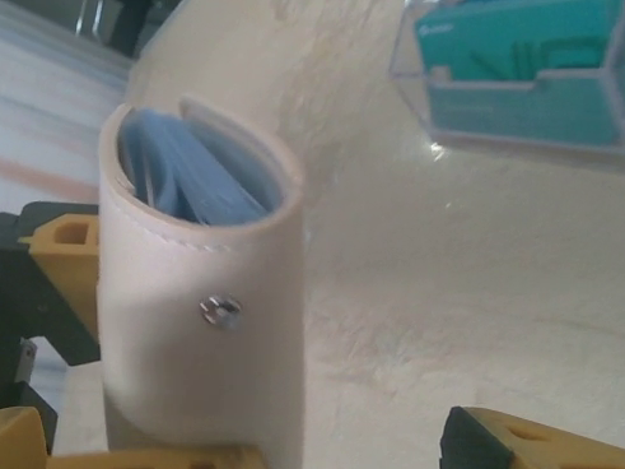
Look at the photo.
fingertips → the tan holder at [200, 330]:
2 centimeters
